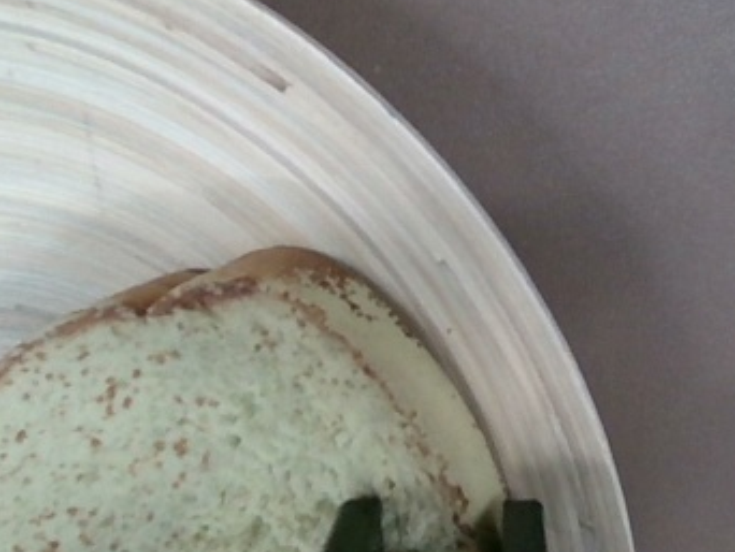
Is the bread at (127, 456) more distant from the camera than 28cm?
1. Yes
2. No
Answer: 2. No
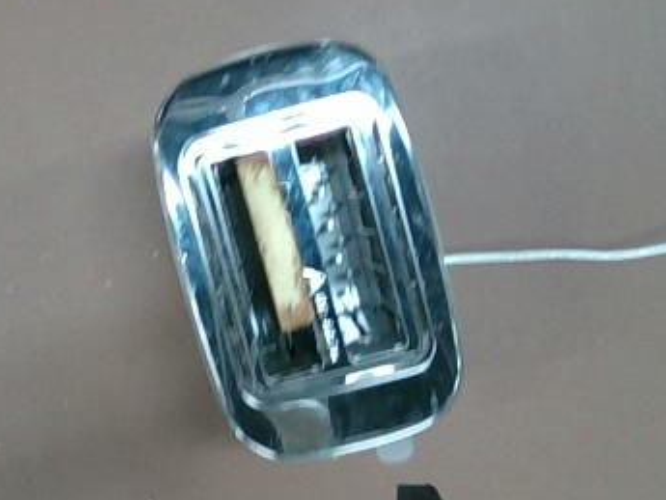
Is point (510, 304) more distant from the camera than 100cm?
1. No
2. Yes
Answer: 1. No
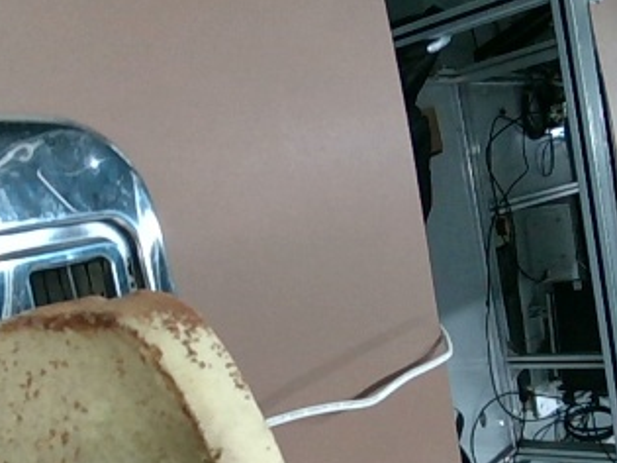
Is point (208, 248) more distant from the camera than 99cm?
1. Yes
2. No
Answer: 2. No
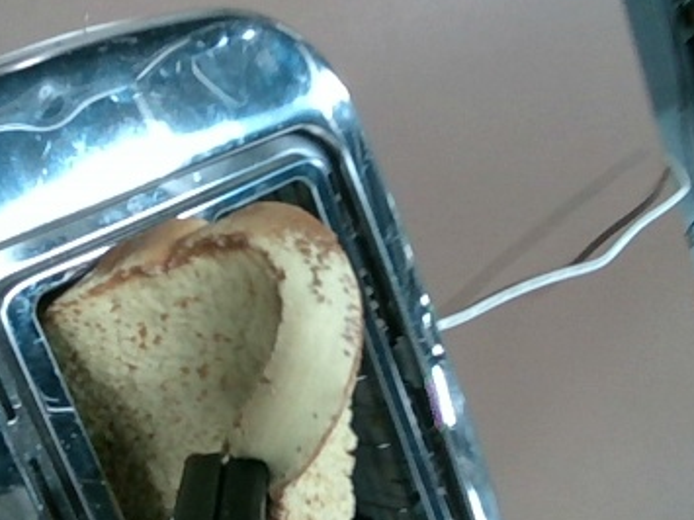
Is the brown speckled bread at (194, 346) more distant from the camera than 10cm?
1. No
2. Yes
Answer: 2. Yes
